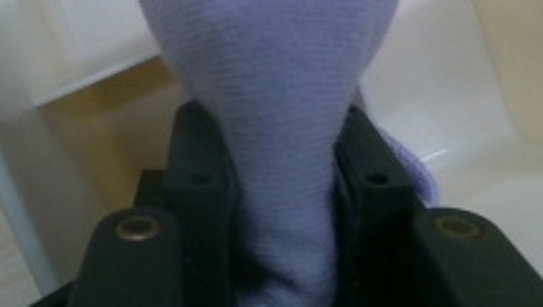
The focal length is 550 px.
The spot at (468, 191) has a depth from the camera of 15.3 centimetres.
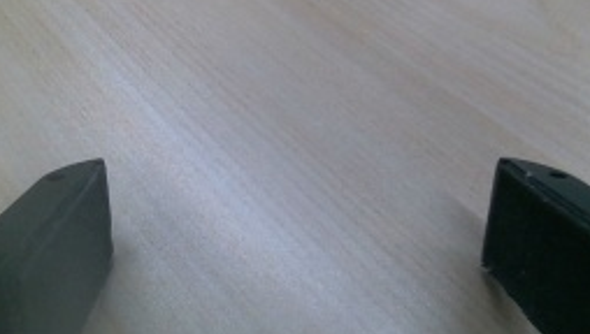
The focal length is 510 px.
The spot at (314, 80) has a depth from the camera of 12.4 centimetres.
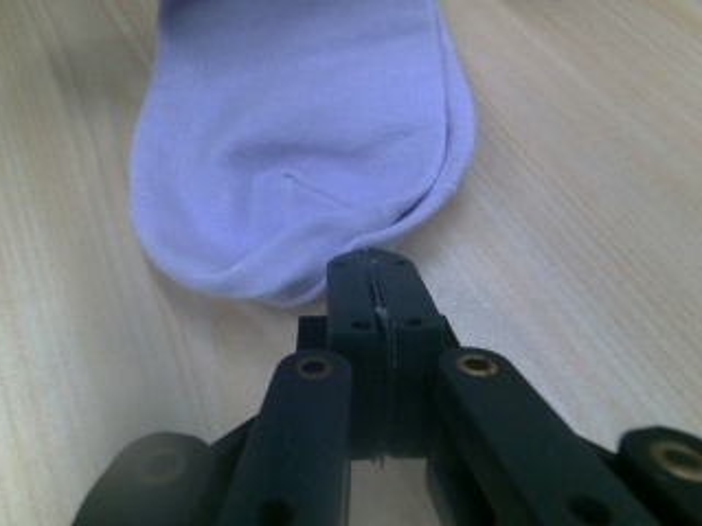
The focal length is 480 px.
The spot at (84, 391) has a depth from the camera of 10.8 centimetres.
